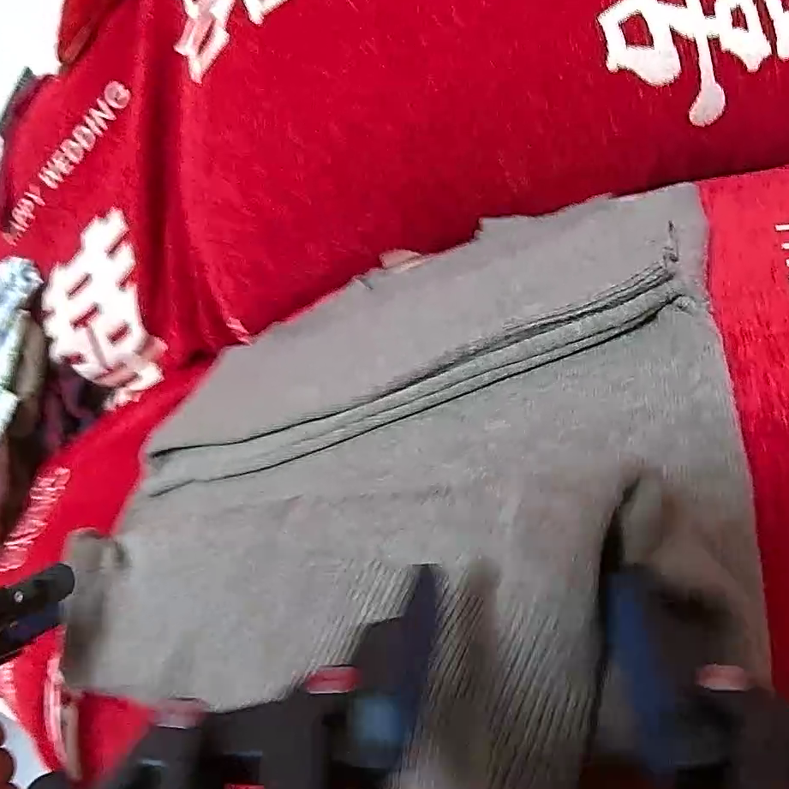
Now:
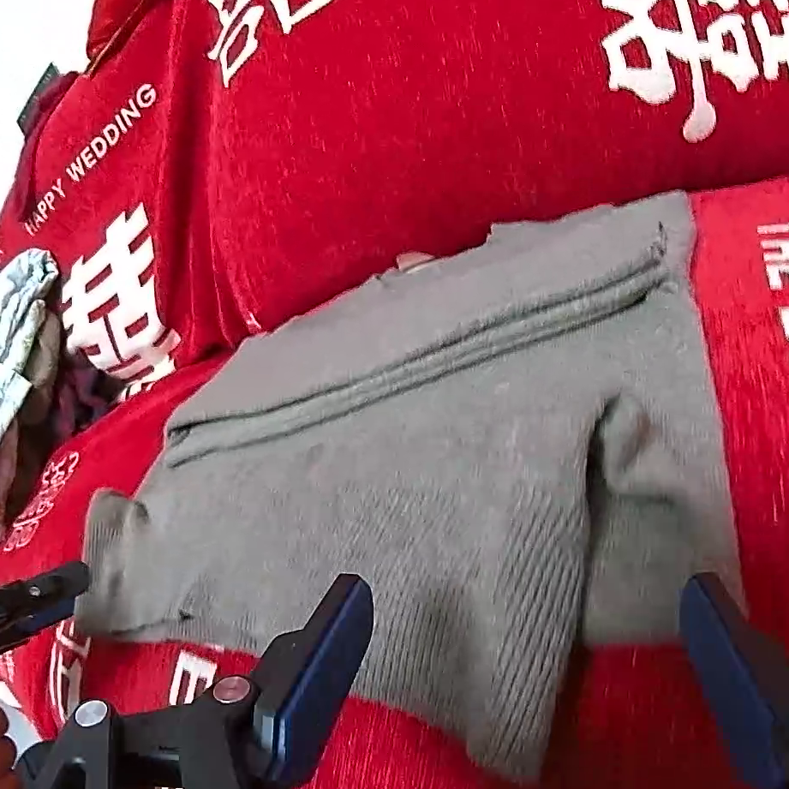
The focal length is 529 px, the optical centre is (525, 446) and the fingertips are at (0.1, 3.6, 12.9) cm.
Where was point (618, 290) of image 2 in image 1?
[625, 308]
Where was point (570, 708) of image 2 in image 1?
out of view
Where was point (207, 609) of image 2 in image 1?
[191, 674]
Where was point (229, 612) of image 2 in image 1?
[213, 681]
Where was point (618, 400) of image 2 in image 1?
[639, 482]
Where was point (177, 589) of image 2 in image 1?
[159, 646]
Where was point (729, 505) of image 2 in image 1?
[760, 587]
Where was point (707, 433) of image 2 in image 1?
[735, 497]
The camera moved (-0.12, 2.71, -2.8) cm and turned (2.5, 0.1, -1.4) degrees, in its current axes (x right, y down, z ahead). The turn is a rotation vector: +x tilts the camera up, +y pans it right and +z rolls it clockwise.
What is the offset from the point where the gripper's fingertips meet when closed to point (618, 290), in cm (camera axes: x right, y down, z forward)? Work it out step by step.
Same point in image 1: (625, 308)
Lens distortion: small
Without the rotation = (625, 308) rotated by (-2.5, -0.1, 1.4) degrees = (626, 335)
Shift in y = 335 - 290 = 45 px
Pixels from centre = 335 - 446 = -111 px
Depth = (focal length · move down - pixels from centre · move ahead) / shift = (529 · 2.71 - (-111) · (-2.8)) / 45 = (1433.59 - 310.8) / 45 = 1122.79 / 45 = 25.0 cm
Right of the camera ≈ 4.5 cm
Down from the camera ≈ -7.6 cm
Offset = (right, down, depth) - fingertips = (4.5, -7.6, 25.0) - (0.1, 3.6, 12.9) = (4.4, -11.2, 12.1) cm
Between the fingers? no
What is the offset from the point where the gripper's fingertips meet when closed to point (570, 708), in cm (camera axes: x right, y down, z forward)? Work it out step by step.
Same point in image 1: out of view, so can't triangulate
Estimated depth ≈ 13.2 cm
Right of the camera ≈ 1.2 cm
Down from the camera ≈ 7.2 cm
Offset = (right, down, depth) - fingertips = (1.2, 7.2, 13.2) - (0.1, 3.6, 12.9) = (1.1, 3.6, 0.3) cm
Between the fingers? no
